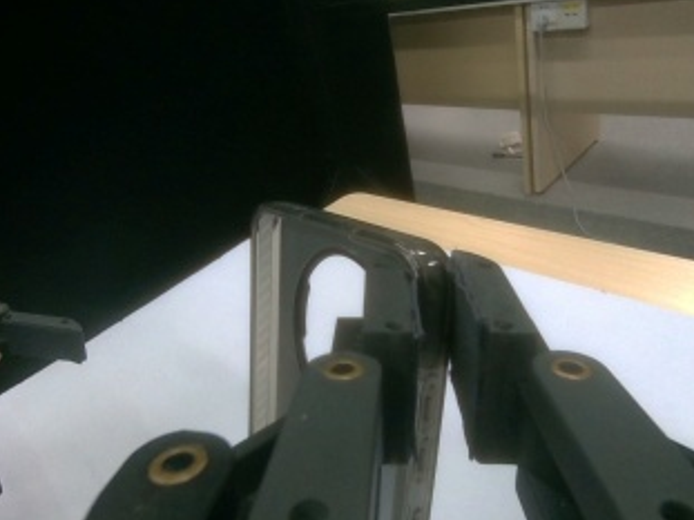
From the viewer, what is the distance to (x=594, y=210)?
1622 mm

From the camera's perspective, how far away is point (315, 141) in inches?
61.88

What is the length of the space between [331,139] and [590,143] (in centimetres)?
115.6

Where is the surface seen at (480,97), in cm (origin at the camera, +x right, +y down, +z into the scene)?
(49.7, -60.3, 176.0)

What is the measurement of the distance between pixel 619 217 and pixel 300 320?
168.4 centimetres

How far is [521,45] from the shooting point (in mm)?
1532

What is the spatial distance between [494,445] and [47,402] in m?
0.464

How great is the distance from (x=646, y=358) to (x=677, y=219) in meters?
1.455

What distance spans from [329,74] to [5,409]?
1271mm

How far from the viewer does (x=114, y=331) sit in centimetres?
50.4

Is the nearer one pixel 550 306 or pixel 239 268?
pixel 550 306

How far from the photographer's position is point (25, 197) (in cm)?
96.6

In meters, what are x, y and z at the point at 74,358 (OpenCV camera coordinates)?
(-0.156, 0.056, 0.290)

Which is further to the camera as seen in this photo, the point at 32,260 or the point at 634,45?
the point at 634,45

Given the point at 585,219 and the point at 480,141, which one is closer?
the point at 585,219

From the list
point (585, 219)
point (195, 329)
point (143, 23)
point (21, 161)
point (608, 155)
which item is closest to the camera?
point (195, 329)

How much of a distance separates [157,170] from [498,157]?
1510 millimetres

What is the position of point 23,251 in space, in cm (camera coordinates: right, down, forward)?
(-62.1, -1.7, 97.9)

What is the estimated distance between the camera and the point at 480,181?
6.541 feet

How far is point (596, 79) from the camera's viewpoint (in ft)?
4.765

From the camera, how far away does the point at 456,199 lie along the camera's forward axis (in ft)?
6.296

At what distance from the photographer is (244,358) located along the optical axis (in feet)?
1.377

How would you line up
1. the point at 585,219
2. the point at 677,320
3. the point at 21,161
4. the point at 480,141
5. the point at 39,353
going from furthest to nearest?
the point at 480,141, the point at 585,219, the point at 21,161, the point at 677,320, the point at 39,353
